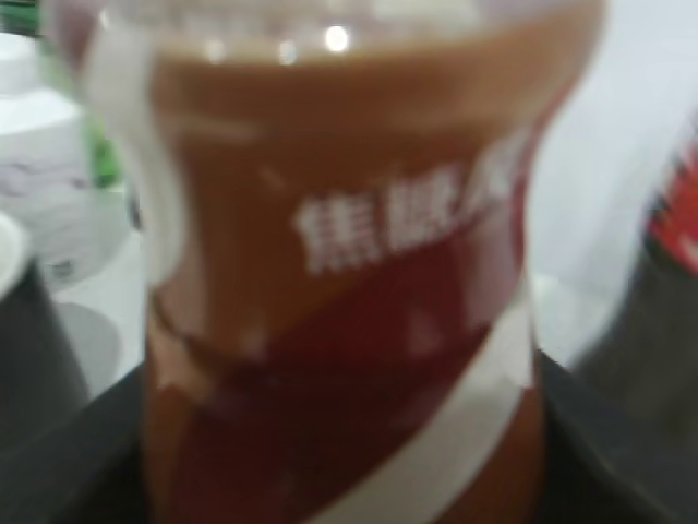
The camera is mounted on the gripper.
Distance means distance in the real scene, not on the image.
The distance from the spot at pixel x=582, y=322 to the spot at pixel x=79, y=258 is 0.283 metres.
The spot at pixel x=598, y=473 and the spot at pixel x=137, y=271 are 0.284 metres apart.
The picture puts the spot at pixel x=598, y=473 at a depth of 0.063 metres.
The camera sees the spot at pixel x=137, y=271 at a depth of 0.305 metres.
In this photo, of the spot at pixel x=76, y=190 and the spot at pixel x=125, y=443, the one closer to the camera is the spot at pixel x=125, y=443.
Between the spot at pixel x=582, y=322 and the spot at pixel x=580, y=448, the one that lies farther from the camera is the spot at pixel x=582, y=322.
